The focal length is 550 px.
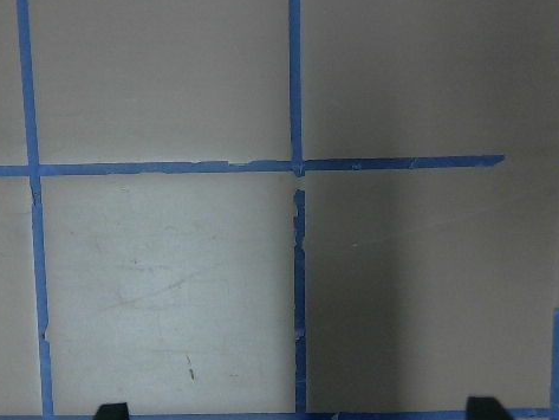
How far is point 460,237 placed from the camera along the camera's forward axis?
0.507m

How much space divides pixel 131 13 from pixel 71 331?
29.3 centimetres

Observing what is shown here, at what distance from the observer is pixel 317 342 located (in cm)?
51.6

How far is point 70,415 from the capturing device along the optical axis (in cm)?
51.7

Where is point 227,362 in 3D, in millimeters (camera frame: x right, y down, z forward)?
(-49, 143, 516)

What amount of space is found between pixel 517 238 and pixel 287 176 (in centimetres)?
21.5

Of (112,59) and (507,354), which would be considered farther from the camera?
(507,354)

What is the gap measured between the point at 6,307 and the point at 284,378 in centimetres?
26.7

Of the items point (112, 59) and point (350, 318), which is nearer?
point (112, 59)

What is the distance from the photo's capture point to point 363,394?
523 mm

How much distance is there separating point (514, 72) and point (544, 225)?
0.139m

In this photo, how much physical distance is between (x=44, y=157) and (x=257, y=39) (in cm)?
21.6

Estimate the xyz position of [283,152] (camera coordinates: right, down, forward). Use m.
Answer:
(0.003, -0.052, 0.493)

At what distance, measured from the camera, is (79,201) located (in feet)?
1.616

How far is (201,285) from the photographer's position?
0.506m

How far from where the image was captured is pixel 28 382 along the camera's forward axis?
512mm

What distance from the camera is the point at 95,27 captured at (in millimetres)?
473

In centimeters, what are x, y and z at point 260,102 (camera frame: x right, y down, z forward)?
(-1.7, -9.5, 48.6)

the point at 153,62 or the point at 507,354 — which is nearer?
the point at 153,62

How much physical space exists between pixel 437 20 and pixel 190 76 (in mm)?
219

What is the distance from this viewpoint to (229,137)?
489 millimetres
